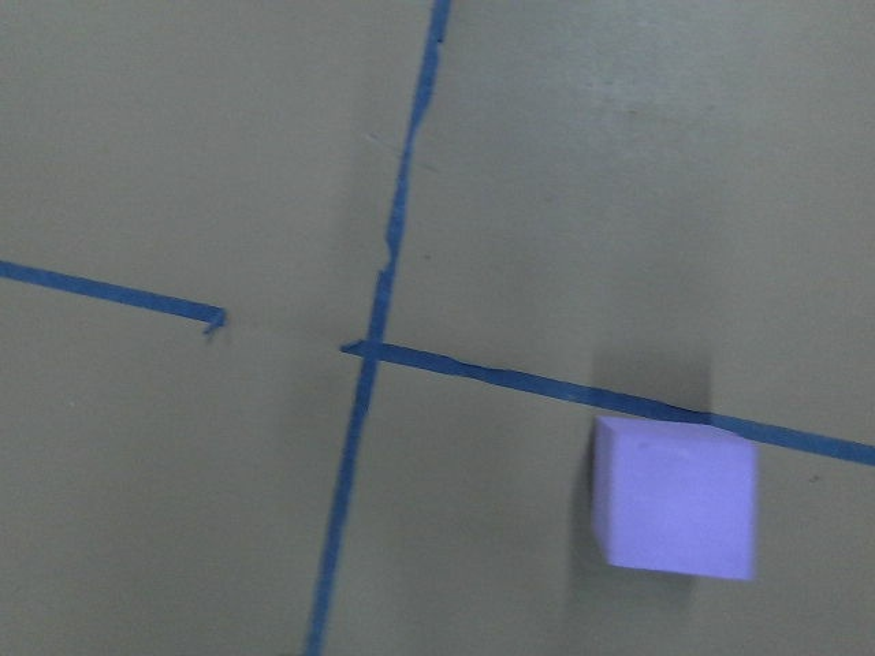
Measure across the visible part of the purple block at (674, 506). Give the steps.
Real span ≈ 6.4 cm
Edges: (671, 571), (679, 423)
Span in the image = √((679 − 671)² + (571 − 423)²) = 148 px
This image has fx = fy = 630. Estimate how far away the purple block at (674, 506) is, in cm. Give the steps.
Depth = focal length × real span / span in the image = 630 × 6.4 / 148 = 27.2 cm
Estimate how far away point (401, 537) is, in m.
0.347
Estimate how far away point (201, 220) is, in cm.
36.6
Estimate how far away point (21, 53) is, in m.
0.383
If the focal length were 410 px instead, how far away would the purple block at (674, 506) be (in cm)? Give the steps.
Depth = focal length × real span / span in the image = 410 × 6.4 / 148 = 17.7 cm
